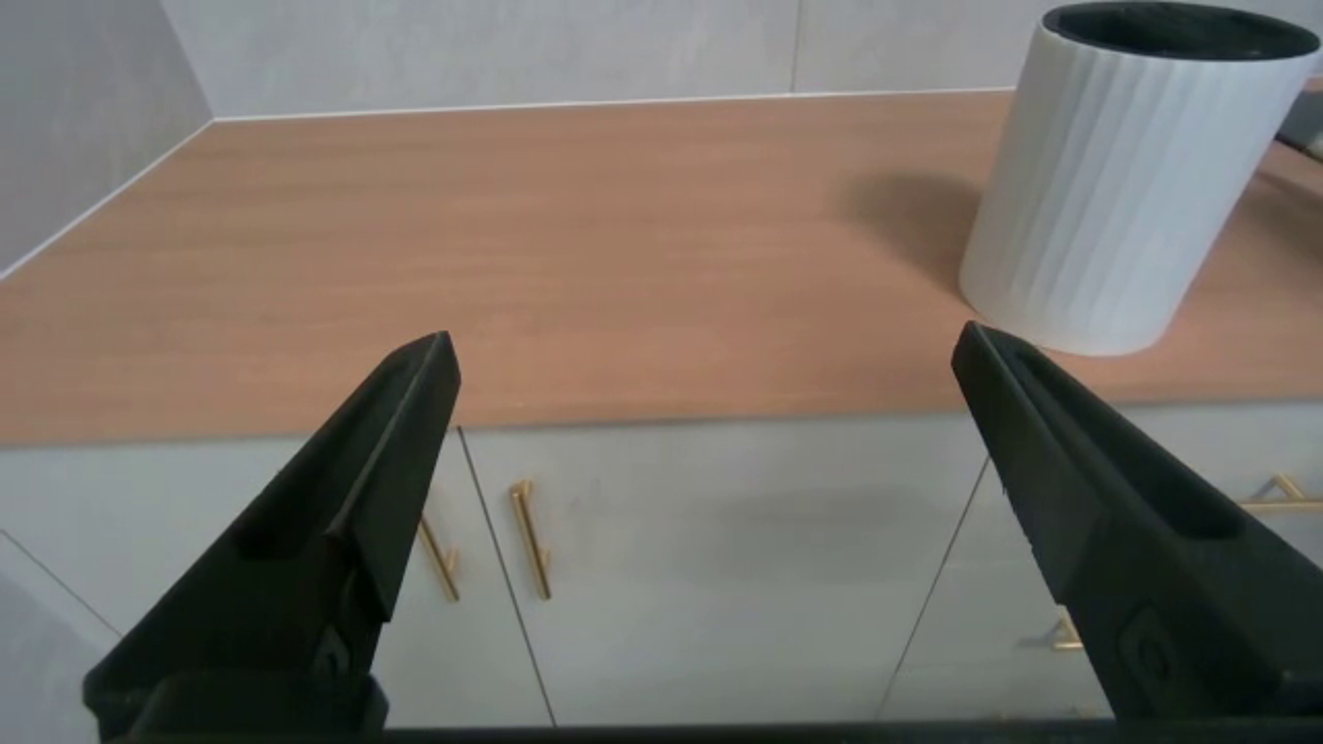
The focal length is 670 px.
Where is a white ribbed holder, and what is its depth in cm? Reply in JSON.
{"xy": [1137, 137], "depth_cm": 39.3}
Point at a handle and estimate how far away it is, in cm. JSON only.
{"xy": [521, 492], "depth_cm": 51.0}
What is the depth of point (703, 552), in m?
0.605
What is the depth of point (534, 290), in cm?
56.8
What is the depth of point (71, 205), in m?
0.679
